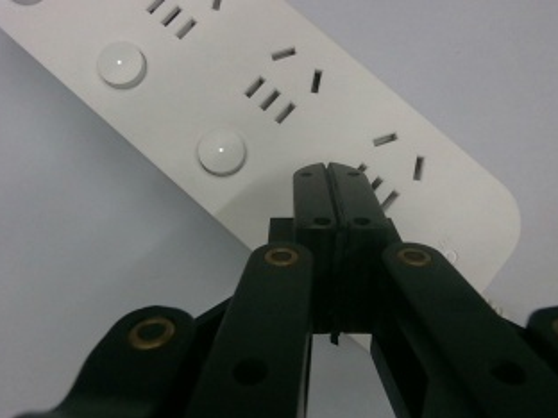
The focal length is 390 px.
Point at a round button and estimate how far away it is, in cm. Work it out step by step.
Location: (120, 58)
Opposite edges: (105, 48), (138, 81)
Size in the image = sqrt((138 - 105)**2 + (81 - 48)**2) = 47 px
True size ~ 1.5 cm
Distance = focal length * true size / size in the image = 390 * 1.5 / 47 = 12.4 cm
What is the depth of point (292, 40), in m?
0.126
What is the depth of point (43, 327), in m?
0.144
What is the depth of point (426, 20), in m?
0.160
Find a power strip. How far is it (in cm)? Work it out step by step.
Location: (215, 77)
Opposite edges: (188, 191), (321, 34)
Size in the image = sqrt((321 - 188)**2 + (191 - 34)**2) = 206 px
True size ~ 6.7 cm
Distance = focal length * true size / size in the image = 390 * 6.7 / 206 = 12.7 cm
